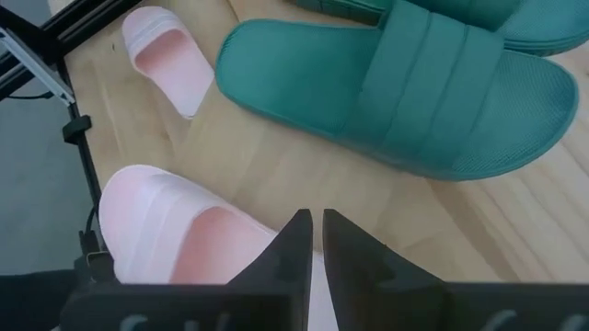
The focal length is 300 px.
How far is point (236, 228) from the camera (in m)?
0.233
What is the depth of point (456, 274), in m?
0.336
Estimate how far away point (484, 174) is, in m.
0.196
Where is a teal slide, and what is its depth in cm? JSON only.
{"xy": [414, 84], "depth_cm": 18.3}
